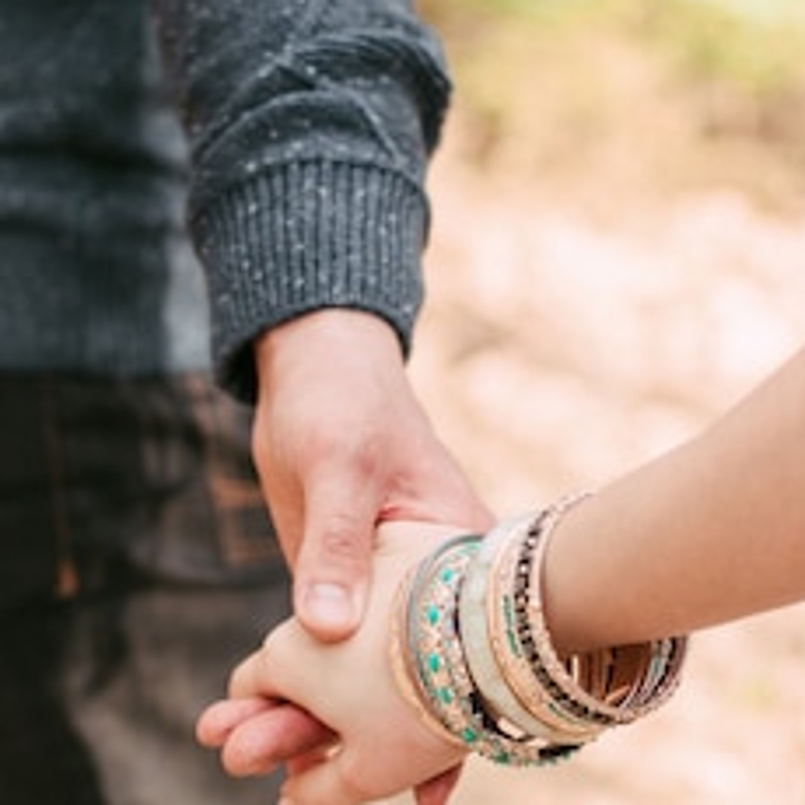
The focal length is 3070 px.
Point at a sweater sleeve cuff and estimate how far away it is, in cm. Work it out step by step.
Pixel: (309, 253)
Edge pixels: (211, 302), (425, 201)
Size in the image = √((425 − 211)² + (302 − 201)²) = 237 px
Actual size ≈ 8.0 cm
Distance = focal length × actual size ÷ size in the image = 3070 × 8.0 ÷ 237 = 103.6 cm
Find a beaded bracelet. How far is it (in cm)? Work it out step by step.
Pixel: (512, 652)
Edge pixels: (404, 586), (635, 719)
Size in the image = √((635 − 404)² + (719 − 586)²) = 267 px
Actual size ≈ 8.4 cm
Distance = focal length × actual size ÷ size in the image = 3070 × 8.4 ÷ 267 = 96.6 cm
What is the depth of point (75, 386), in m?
1.16
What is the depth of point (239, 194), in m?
1.05
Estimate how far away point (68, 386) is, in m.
1.16
